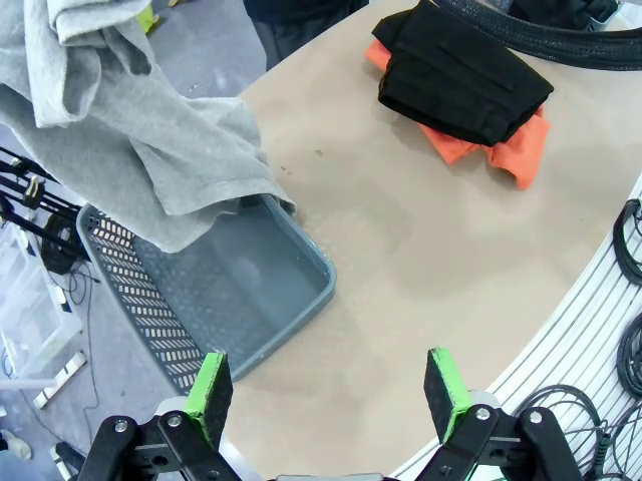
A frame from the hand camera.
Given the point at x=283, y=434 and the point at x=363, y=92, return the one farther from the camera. The point at x=363, y=92.
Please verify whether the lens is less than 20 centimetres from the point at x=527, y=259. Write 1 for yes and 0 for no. 0
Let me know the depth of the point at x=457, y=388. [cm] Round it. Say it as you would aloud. Eleven centimetres.
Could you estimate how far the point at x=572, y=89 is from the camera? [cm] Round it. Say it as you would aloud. Fifty centimetres.
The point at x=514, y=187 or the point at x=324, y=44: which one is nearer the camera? The point at x=514, y=187.
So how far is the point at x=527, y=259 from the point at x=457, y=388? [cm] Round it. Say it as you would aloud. Forty-three centimetres.
